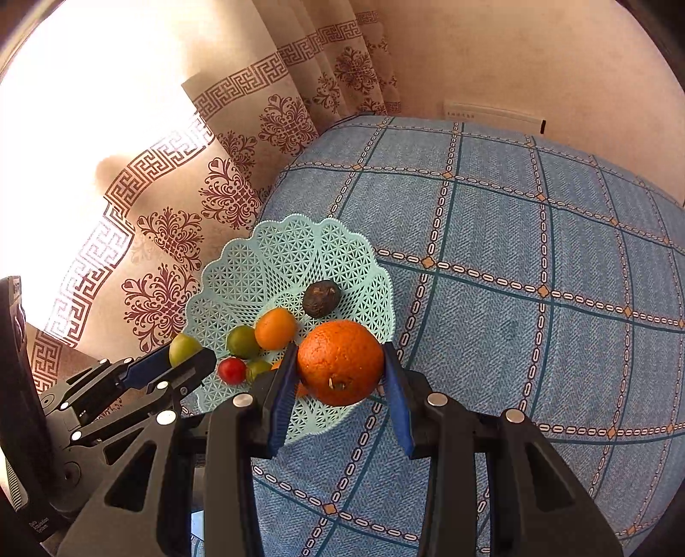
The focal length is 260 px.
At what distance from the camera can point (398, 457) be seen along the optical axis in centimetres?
18.3

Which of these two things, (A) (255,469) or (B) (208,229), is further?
(B) (208,229)

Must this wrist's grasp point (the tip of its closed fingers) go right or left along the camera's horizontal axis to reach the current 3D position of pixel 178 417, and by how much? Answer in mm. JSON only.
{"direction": "left", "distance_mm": 53}

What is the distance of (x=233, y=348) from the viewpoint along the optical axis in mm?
244

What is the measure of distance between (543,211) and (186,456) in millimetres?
368

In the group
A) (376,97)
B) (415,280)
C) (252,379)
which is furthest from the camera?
(376,97)

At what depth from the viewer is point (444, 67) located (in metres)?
0.653

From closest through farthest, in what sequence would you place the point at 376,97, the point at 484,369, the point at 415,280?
the point at 484,369 < the point at 415,280 < the point at 376,97

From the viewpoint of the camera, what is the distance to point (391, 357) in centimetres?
10.5

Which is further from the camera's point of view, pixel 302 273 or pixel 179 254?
pixel 179 254

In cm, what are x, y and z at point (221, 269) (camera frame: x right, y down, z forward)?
(-13.3, -1.5, 27.6)

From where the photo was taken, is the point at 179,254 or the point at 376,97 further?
the point at 376,97

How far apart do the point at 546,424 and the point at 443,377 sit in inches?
4.54

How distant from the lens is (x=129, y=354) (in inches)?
9.67

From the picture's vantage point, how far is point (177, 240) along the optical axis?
1.211ft

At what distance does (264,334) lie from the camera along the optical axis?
23.8 cm

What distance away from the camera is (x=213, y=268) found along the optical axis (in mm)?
271

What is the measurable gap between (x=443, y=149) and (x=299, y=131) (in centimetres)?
25.6

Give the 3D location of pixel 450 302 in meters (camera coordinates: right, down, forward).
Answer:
(0.103, 0.018, 0.232)

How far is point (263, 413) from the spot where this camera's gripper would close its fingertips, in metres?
0.060

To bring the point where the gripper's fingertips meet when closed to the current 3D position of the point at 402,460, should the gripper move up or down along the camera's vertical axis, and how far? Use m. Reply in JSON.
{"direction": "down", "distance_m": 0.113}

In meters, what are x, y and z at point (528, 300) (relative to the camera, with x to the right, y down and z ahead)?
(0.184, 0.017, 0.209)

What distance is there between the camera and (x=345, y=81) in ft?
1.784

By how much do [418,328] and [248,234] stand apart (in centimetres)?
30.6

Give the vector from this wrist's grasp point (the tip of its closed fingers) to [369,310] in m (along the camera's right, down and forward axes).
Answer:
(0.025, -0.012, 0.102)

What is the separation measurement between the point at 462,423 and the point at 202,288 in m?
0.279

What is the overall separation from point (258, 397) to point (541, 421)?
0.236 meters
